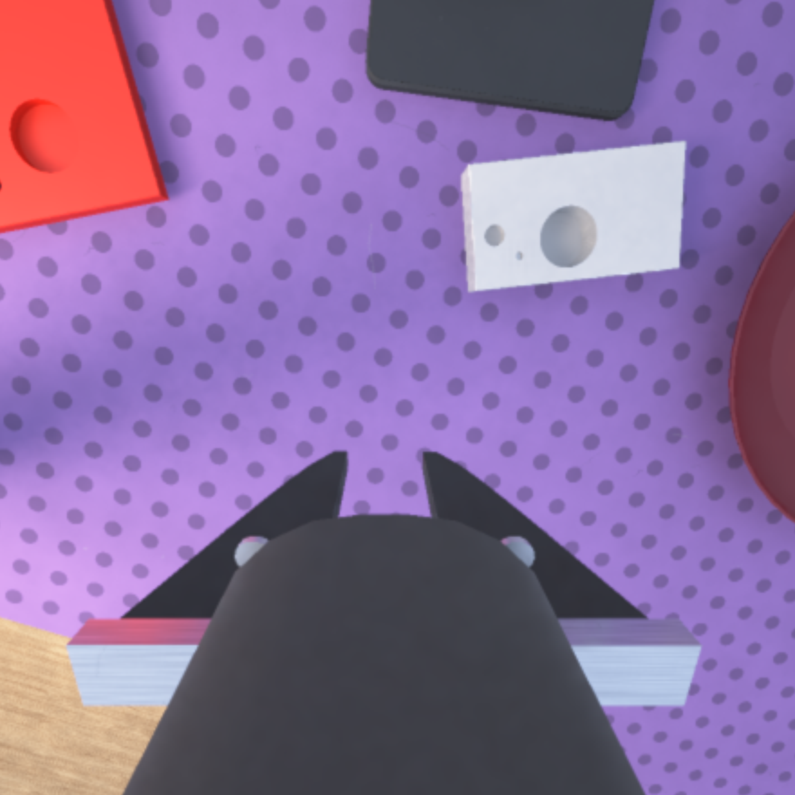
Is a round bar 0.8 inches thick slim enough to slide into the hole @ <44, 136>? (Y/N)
Y
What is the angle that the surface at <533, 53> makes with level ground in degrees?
~0 deg
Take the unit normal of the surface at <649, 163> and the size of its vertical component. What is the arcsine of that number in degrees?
~90 deg
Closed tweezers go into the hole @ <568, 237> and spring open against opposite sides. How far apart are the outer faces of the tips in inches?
~1.3 inches
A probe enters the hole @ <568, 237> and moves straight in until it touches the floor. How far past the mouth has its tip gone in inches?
~0.7 inches
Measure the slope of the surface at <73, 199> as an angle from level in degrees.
~0 deg
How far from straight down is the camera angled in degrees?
~12 deg
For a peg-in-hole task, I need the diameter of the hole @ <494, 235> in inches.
~0.4 inches
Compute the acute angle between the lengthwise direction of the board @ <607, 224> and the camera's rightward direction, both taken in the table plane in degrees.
~6 deg
